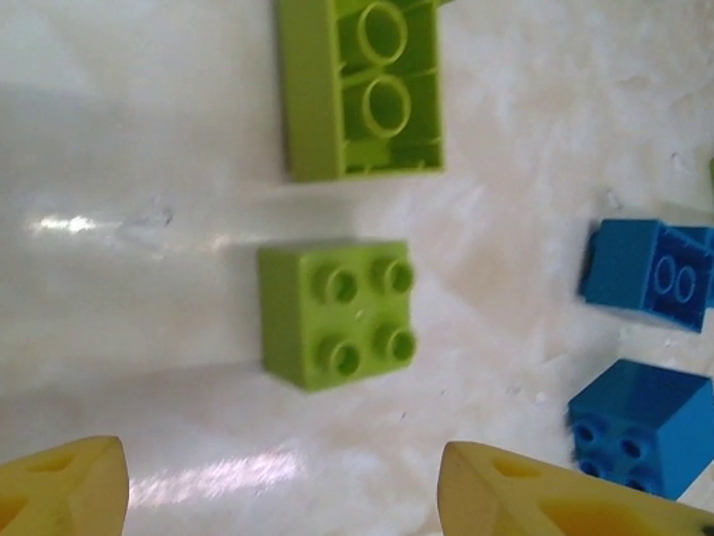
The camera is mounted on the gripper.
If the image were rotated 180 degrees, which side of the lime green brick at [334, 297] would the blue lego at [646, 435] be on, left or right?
left
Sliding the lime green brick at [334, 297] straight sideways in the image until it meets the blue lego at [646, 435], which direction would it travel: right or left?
right
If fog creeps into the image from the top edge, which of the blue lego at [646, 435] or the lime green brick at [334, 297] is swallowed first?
the lime green brick
